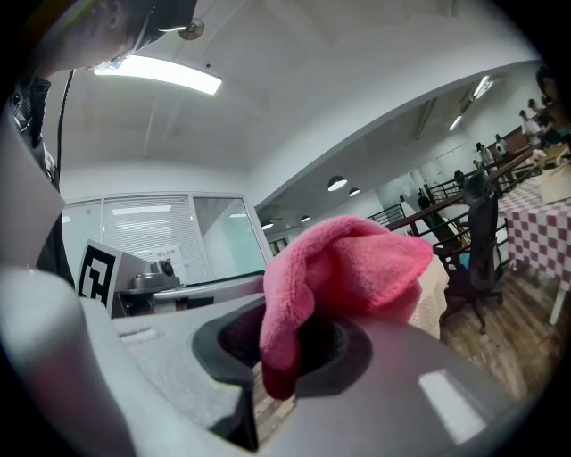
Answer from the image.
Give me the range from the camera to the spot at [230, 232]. 2.41 m
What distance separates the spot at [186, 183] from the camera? 1.97 m
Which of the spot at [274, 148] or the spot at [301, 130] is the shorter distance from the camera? the spot at [301, 130]
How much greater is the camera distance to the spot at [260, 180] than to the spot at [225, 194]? 0.41 m
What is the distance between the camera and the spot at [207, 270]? 1.77 m
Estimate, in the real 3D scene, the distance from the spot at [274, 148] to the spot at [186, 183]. 1.82 m
